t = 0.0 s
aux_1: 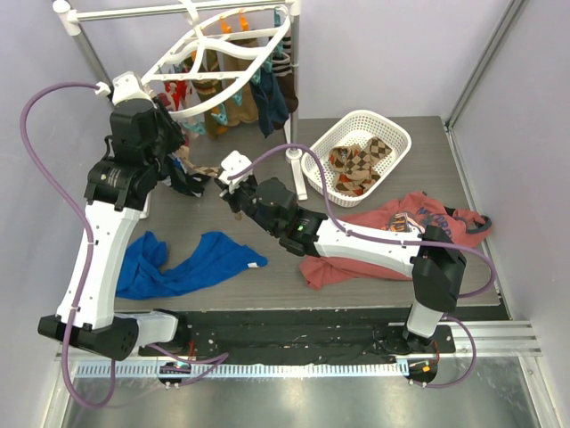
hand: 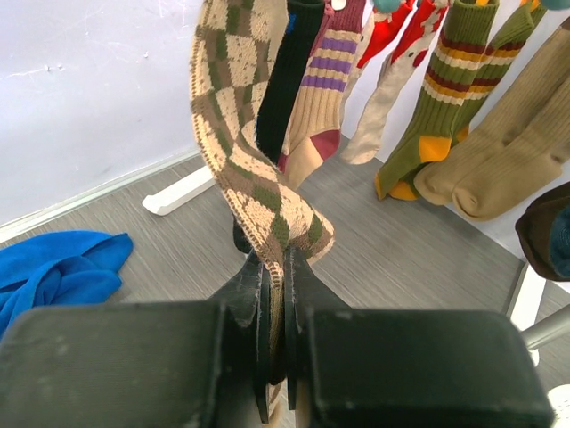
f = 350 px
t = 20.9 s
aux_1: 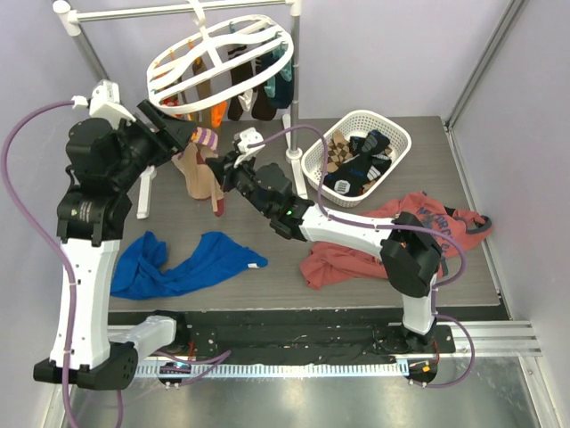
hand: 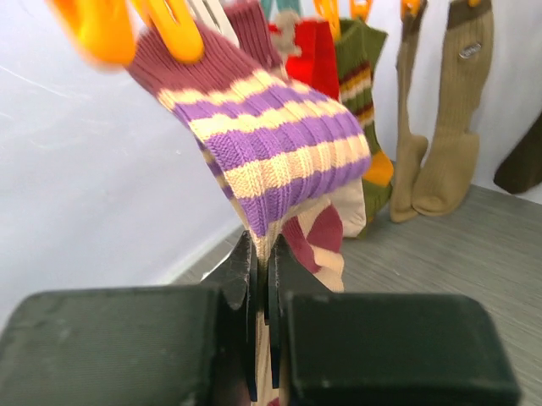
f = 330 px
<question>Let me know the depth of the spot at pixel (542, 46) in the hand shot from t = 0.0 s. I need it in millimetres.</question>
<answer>Approximately 398 mm</answer>
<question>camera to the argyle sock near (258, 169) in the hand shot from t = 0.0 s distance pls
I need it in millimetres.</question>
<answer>Approximately 133 mm</answer>
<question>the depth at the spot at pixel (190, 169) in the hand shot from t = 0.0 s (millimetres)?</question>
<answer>Approximately 596 mm</answer>
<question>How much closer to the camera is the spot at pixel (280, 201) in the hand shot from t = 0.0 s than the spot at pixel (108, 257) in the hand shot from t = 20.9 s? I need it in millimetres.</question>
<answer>415 mm</answer>
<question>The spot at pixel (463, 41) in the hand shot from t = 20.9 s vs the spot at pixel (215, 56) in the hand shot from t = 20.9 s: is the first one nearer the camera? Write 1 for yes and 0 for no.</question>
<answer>0</answer>
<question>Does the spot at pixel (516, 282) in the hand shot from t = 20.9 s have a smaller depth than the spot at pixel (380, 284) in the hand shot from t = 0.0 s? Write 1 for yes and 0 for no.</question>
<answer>1</answer>
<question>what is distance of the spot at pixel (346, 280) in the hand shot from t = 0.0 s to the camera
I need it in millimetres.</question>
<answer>Approximately 498 mm</answer>
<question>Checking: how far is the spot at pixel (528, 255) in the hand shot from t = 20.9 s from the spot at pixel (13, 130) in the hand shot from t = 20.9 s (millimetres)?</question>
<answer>Approximately 680 mm</answer>
